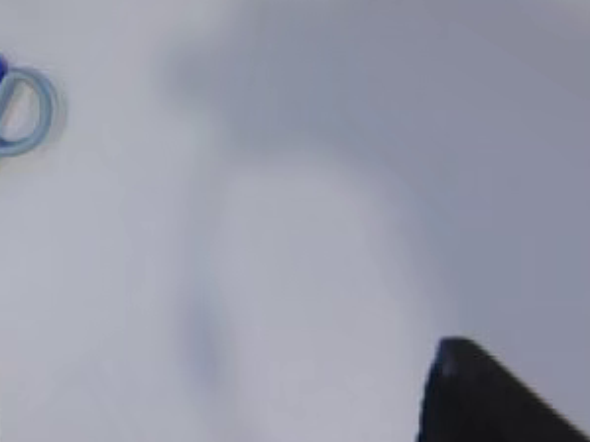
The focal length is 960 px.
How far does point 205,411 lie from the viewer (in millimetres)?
369

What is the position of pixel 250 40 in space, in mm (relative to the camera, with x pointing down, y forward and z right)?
(-70, 370, -17)

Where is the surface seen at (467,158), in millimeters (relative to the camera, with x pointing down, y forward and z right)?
(-23, 362, 63)

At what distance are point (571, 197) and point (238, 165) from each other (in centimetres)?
12.1

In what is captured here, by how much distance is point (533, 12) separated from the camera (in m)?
0.36

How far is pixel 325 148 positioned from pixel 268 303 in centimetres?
6.3

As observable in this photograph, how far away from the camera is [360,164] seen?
365 mm

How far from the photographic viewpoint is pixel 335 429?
14.36 inches

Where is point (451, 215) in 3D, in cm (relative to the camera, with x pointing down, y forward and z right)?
(-0.2, 36.3, 5.7)

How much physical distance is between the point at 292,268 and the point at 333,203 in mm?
29

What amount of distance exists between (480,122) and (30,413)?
0.671 feet

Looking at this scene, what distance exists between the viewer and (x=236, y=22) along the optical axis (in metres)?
0.37

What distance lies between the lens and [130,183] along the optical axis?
0.37 meters

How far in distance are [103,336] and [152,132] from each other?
0.268 feet

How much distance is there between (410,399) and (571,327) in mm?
63

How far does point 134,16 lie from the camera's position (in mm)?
373

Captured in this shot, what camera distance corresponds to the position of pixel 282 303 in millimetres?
367

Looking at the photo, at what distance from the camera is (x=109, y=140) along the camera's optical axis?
37.3 centimetres
